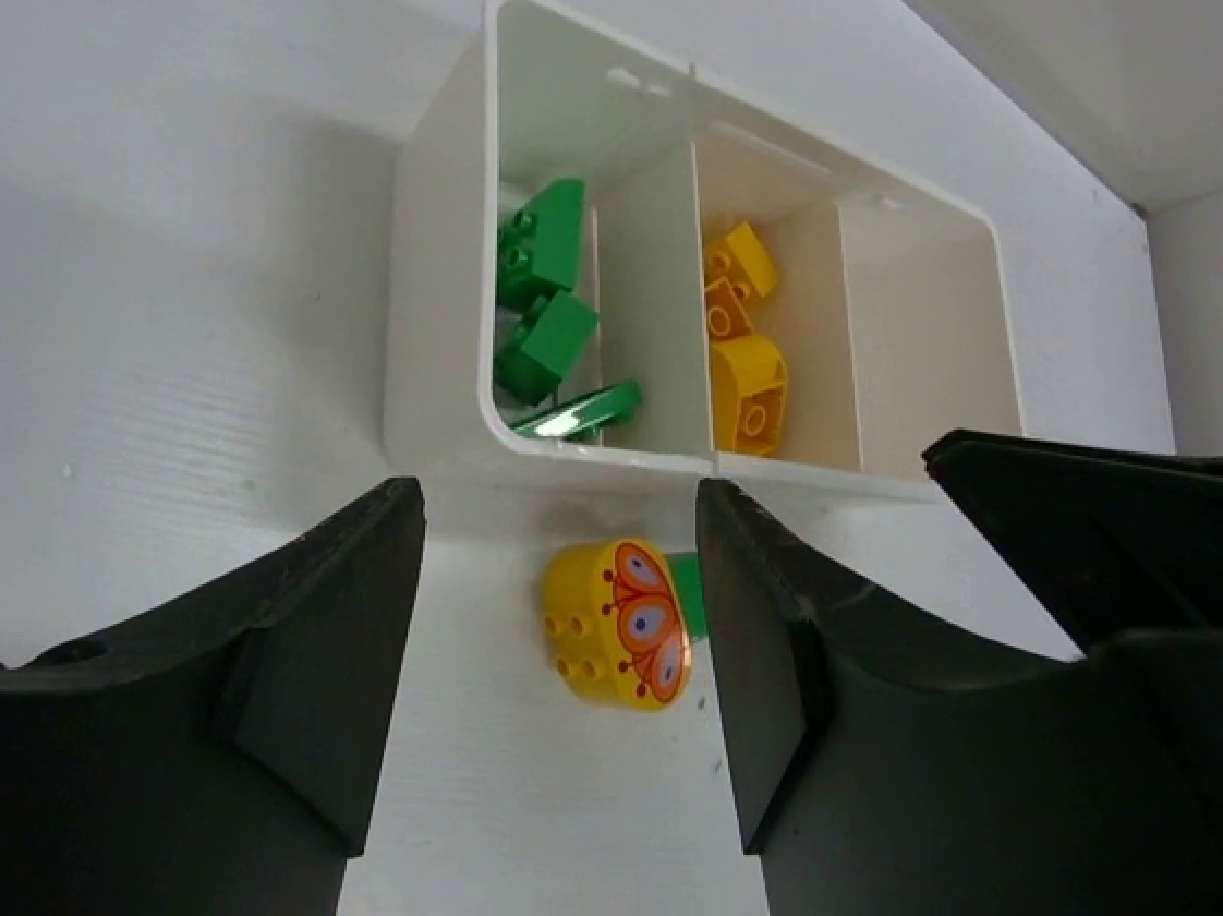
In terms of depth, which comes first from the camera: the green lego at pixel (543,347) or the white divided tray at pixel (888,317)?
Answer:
the green lego
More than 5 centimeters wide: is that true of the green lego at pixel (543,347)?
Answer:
no
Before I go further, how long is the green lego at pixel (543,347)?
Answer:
about 4.1 centimeters
